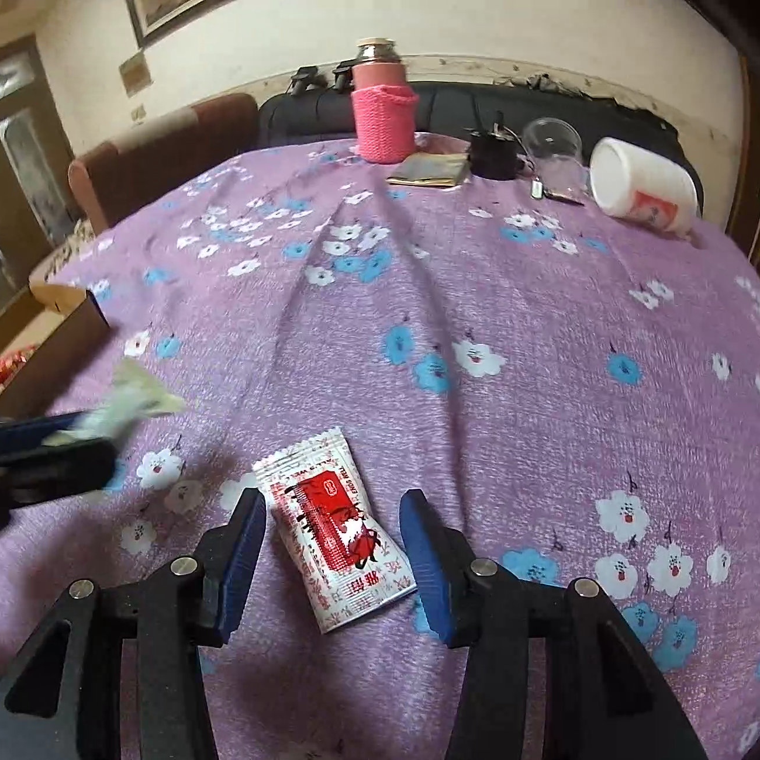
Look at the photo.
Of the red-and-white snack packet at [353, 568] and the box at [48, 323], the more distant from the viewpoint is the box.
For the red-and-white snack packet at [353, 568], the width is 3 centimetres.
